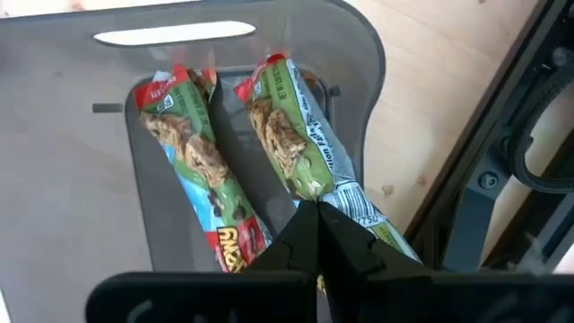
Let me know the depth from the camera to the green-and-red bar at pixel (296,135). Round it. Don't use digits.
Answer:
four inches
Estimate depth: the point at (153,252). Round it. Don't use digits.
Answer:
eight inches
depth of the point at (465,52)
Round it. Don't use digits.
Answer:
six inches
